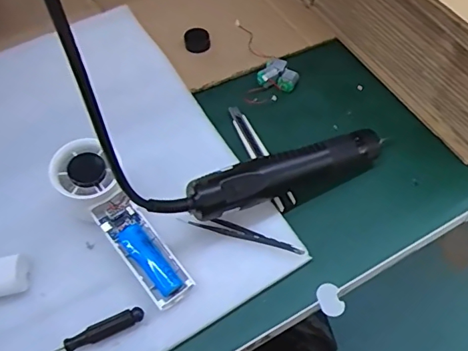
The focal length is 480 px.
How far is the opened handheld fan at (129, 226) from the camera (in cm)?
40.7
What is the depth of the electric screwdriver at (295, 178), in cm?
45.1
